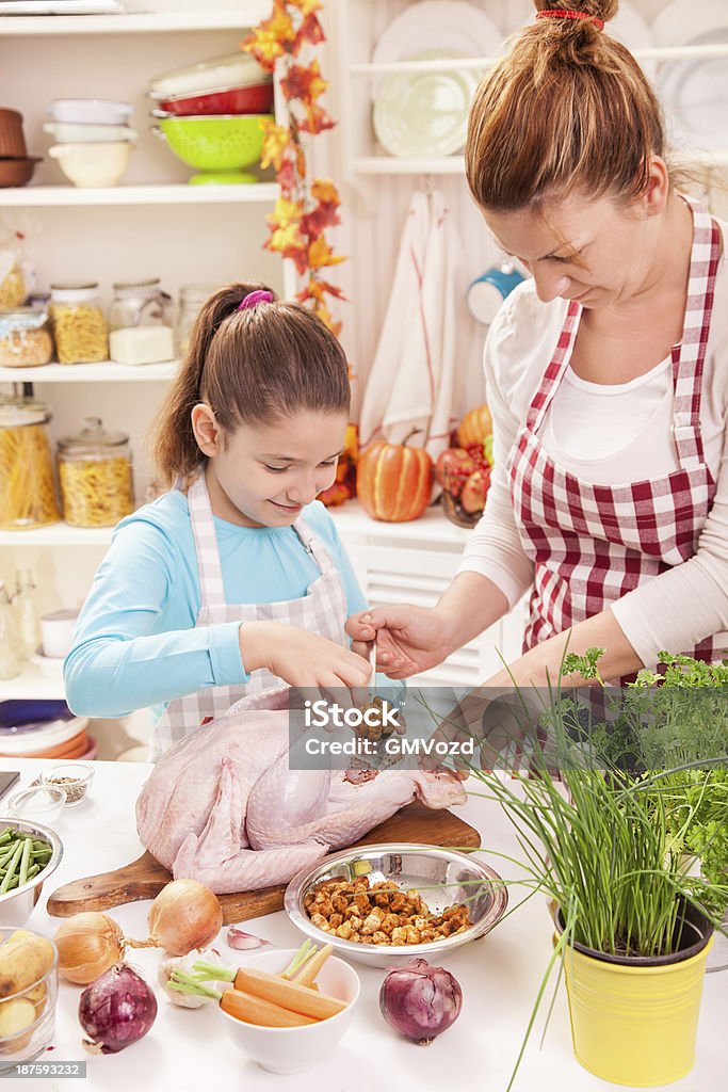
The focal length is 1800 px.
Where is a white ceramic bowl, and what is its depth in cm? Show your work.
Location: (296, 1039)
Opposite edges: (254, 1060), (350, 966)
Size in pixels = sqrt((350 - 254)**2 + (1060 - 966)**2) = 134 px
Actual size ~ 12.9 cm
Distance from the camera = focal length * actual size / size in pixels = 1800 * 12.9 / 134 = 173.3 cm
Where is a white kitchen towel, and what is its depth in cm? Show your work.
Location: (418, 336)
Opposite edges: (401, 442), (436, 190)
Size in pixels = sqrt((436 - 401)**2 + (442 - 190)**2) = 254 px
Actual size ~ 54.3 cm
Distance from the camera = focal length * actual size / size in pixels = 1800 * 54.3 / 254 = 384.8 cm
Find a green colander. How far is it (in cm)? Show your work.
Location: (215, 140)
Opposite edges: (151, 130), (262, 142)
Size in pixels = sqrt((262 - 151)**2 + (142 - 130)**2) = 112 px
Actual size ~ 22.6 cm
Distance from the camera = focal length * actual size / size in pixels = 1800 * 22.6 / 112 = 363.2 cm
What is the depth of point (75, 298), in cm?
380.1
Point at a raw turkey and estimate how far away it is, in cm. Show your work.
Location: (264, 803)
Opposite edges: (136, 809), (460, 786)
Size in pixels = sqrt((460 - 136)**2 + (809 - 786)**2) = 325 px
Actual size ~ 37.0 cm
Distance from the camera = focal length * actual size / size in pixels = 1800 * 37.0 / 325 = 204.9 cm
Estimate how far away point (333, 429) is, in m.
2.261
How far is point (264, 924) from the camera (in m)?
1.981
